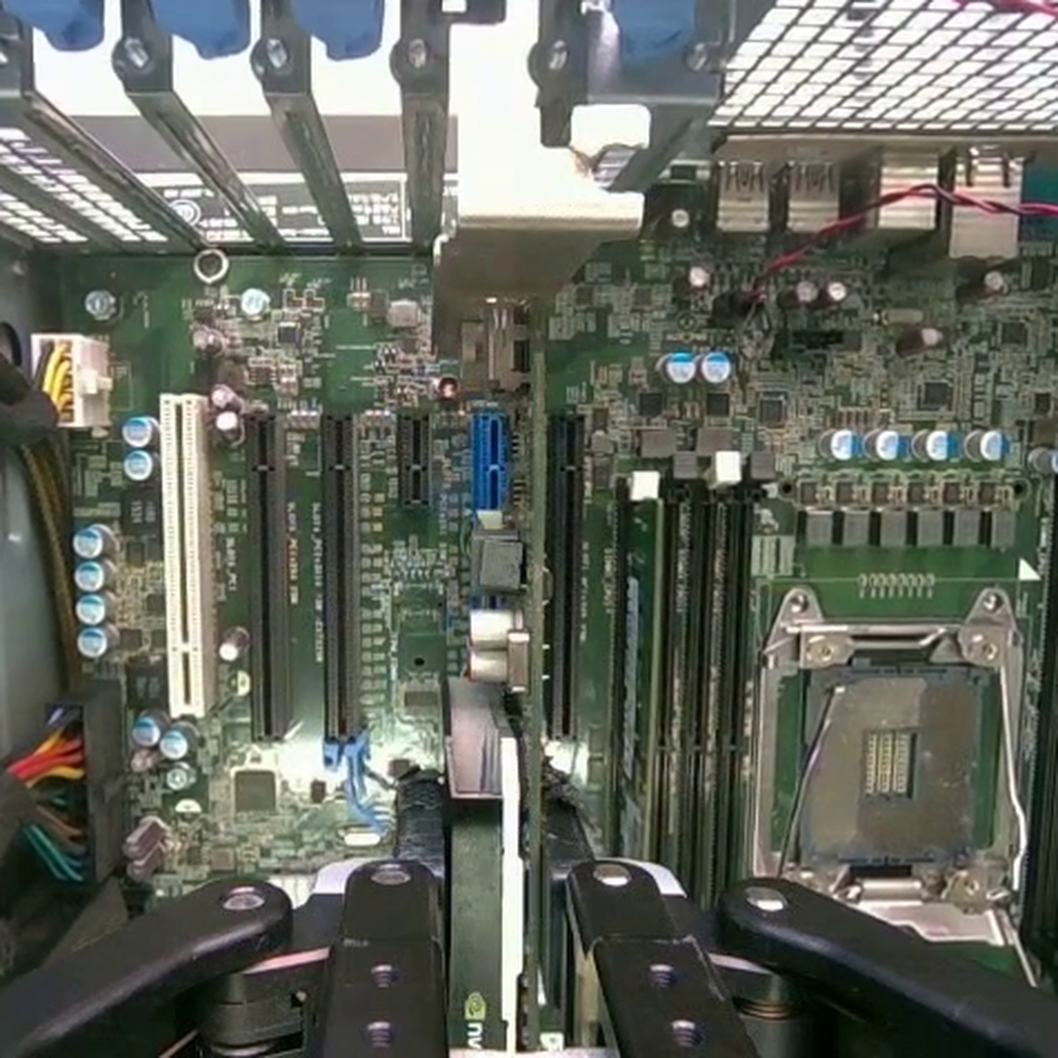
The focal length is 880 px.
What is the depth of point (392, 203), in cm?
19.3
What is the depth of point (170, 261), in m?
0.235
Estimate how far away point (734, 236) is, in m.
0.233
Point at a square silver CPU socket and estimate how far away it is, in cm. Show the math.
Position in the image: (885, 759)
Edges: (754, 763), (1014, 763)
Span in pixels = 1014 - 754 = 260 px
True span ≈ 7.6 cm
Distance from the camera = focal length · true span / span in pixels = 880 · 7.6 / 260 = 25.7 cm
